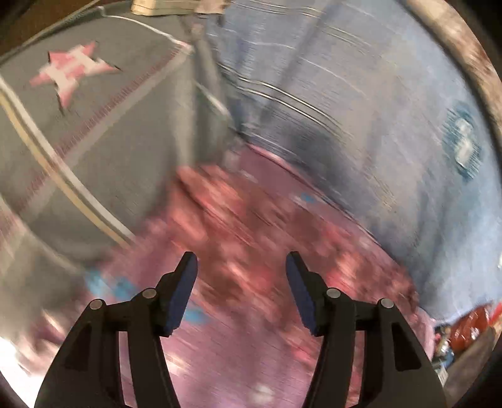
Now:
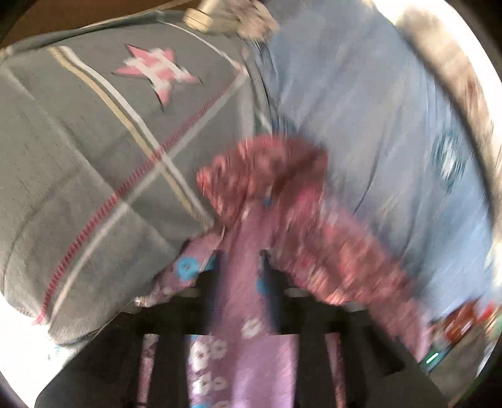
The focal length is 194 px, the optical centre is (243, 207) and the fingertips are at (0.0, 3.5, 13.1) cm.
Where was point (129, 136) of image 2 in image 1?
[25, 149]
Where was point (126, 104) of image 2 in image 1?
[27, 117]
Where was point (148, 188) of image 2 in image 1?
[45, 203]
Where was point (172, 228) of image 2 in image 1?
[75, 245]
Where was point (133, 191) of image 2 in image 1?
[29, 208]
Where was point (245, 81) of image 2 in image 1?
[186, 58]
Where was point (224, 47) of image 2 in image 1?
[169, 26]
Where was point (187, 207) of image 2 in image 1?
[95, 222]
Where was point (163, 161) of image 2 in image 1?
[61, 171]
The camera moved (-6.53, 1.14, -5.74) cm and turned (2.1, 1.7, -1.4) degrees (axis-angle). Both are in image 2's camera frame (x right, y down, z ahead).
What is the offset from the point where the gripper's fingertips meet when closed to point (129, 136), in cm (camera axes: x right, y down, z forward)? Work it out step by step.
In image 1: (25, 149)
Lens distortion: too large to triangulate
Depth by eye ~ 11.5 cm
Right of the camera ~ -8.2 cm
Down from the camera ~ -5.2 cm
Offset = (right, down, depth) - fingertips = (-8.2, -5.2, 11.5) - (0.0, 3.5, 13.1) = (-8.2, -8.7, -1.6) cm
If I closed now, would that point be between the fingertips? no
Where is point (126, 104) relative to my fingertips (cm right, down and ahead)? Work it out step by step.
In image 1: (27, 117)
Lens distortion: too large to triangulate
Depth by eye ~ 11.1 cm
Right of the camera ~ -8.8 cm
Down from the camera ~ -7.8 cm
Offset = (right, down, depth) - fingertips = (-8.8, -7.8, 11.1) - (0.0, 3.5, 13.1) = (-8.8, -11.3, -2.0) cm
If I closed now, would that point be between the fingertips? no
